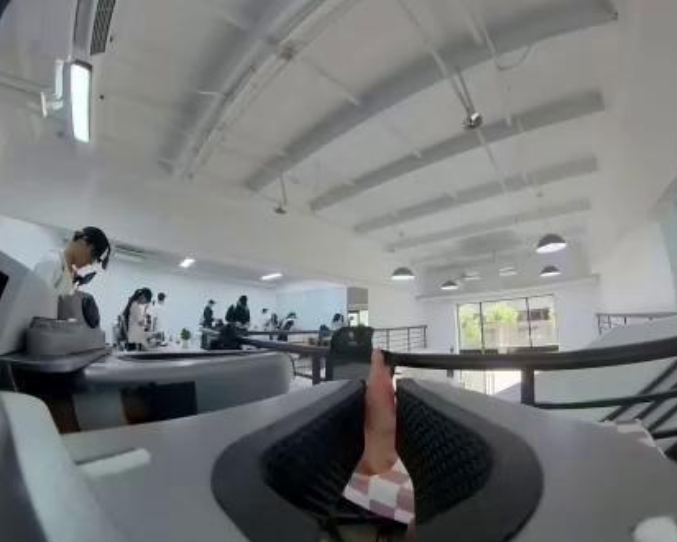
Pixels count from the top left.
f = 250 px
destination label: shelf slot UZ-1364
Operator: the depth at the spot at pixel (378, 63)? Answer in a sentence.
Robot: From where the picture was taken, the spot at pixel (378, 63) is about 2.0 m away.
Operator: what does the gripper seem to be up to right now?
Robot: It looks like the black jaws are closing on or being held around a finger or thumb, though the exact task isn't clear.
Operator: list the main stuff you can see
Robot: Black gripper jaws, a finger or thumb, a pink and white checked surface, dark railings, hanging dome lamps, a large window, a grey machine-like object and several people.
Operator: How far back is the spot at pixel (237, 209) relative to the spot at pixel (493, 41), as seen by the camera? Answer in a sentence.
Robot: Relative to the spot at pixel (493, 41), the spot at pixel (237, 209) is further back by 2.9 m.
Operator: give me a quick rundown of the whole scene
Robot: It's a bright indoor space with a high white ceiling, exposed beams and hanging dome lamps. Several people are standing around on the left, some by work surfaces, and there are dark railings and a large window further back. Black gripper jaws fill the bottom of the view, with what looks like a fingertip or thumb between them.
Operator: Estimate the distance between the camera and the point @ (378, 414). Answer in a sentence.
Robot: The camera is separated from the point @ (378, 414) by 0.1 m.
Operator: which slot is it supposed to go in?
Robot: It goes in shelf slot UZ-1364.
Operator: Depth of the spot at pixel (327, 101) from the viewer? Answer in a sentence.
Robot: The camera is separated from the spot at pixel (327, 101) by 2.6 m.
